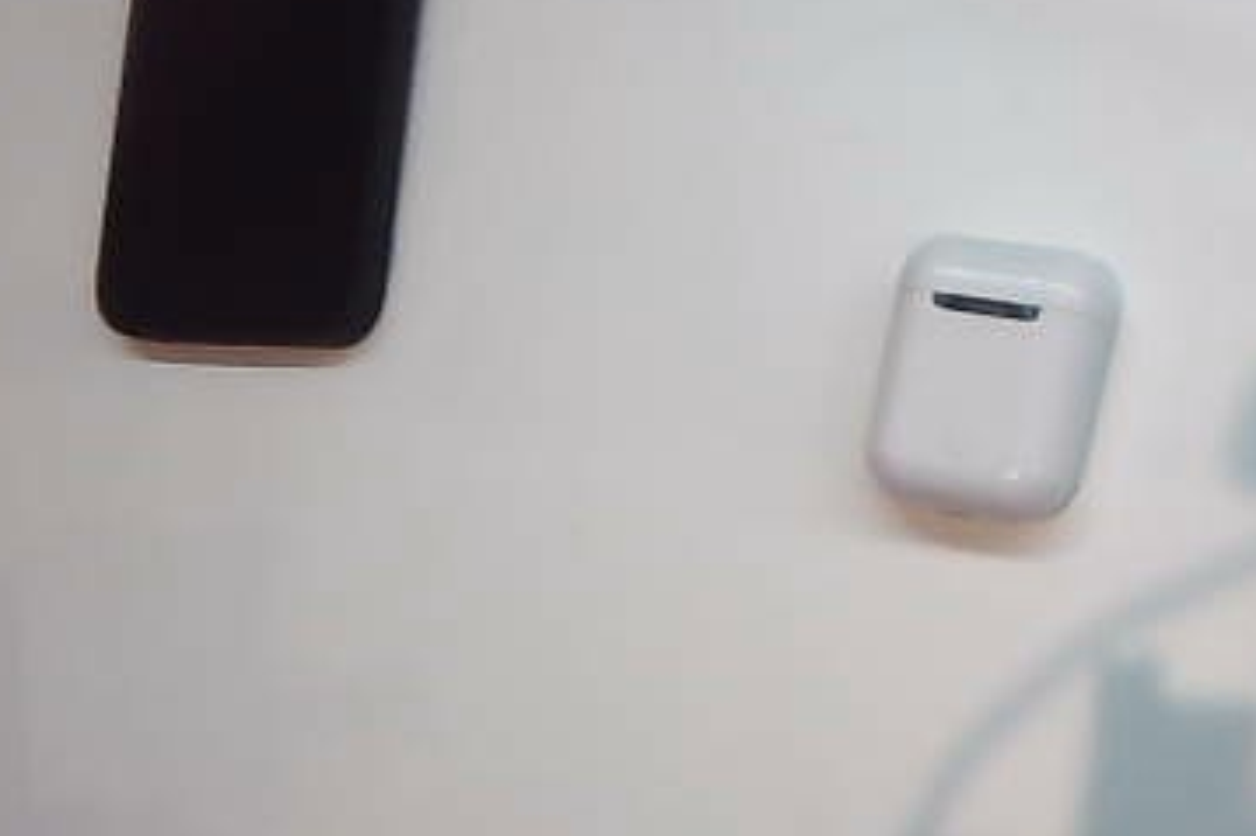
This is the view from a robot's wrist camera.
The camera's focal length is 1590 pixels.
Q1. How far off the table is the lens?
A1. roughly 31.5 centimetres

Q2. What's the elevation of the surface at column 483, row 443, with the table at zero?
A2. roughly 0.0 centimetres

